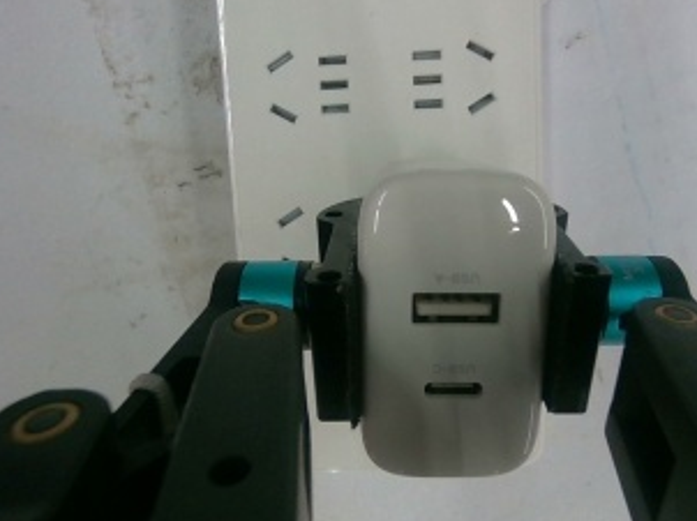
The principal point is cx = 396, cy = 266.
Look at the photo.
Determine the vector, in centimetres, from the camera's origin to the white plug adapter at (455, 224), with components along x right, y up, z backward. (1.0, 0.7, -8.8)
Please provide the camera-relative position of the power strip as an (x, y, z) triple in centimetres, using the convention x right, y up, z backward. (-0.4, 5.0, -13.4)
